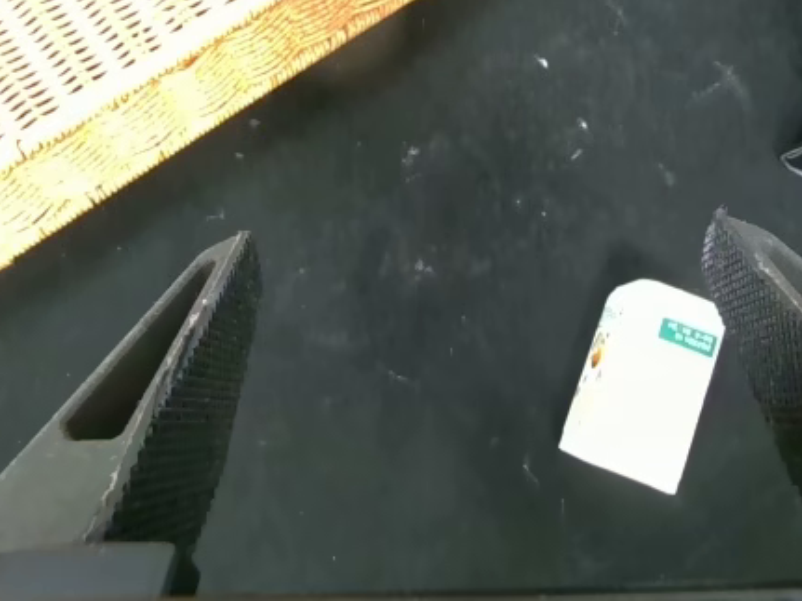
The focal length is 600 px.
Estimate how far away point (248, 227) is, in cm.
28.5
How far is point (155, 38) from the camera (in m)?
0.288
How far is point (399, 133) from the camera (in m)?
0.294
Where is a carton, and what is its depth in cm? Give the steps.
Position in the image: (642, 384)
Edges: (616, 471), (677, 287)
Size in pixels = sqrt((677 - 616)^2 + (471 - 287)^2) = 194 px
Real size ≈ 7.8 cm
Distance = focal length * real size / size in pixels = 600 * 7.8 / 194 = 24.1 cm
